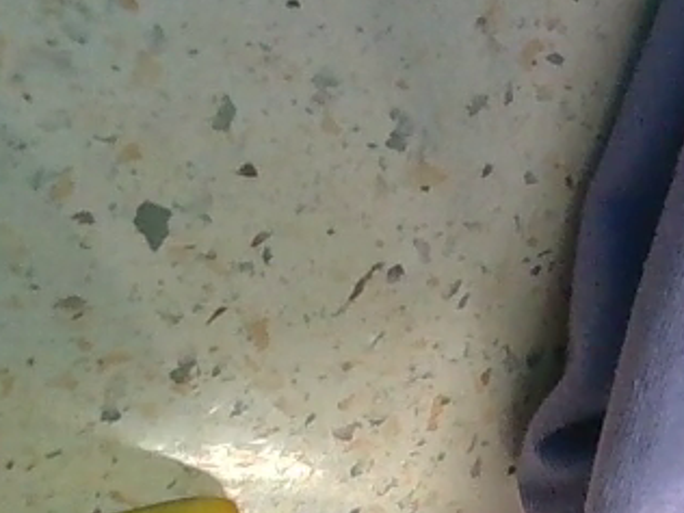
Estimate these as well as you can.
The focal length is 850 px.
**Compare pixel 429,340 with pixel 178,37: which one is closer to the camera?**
Pixel 178,37

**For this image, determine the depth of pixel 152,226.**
Approximately 80 mm

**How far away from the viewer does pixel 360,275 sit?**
Approximately 93 mm

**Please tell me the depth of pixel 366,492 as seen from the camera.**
Approximately 104 mm

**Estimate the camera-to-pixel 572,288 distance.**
Approximately 108 mm

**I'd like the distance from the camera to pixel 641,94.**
Approximately 101 mm

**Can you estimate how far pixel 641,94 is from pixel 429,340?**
Approximately 40 mm

